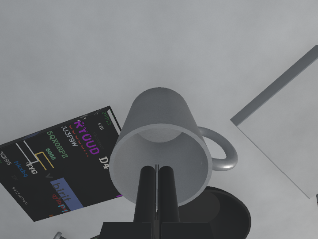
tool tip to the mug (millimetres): 101
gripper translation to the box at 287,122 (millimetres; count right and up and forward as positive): [149, 1, 89]
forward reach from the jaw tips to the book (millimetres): 94
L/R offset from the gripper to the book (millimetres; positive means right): -122
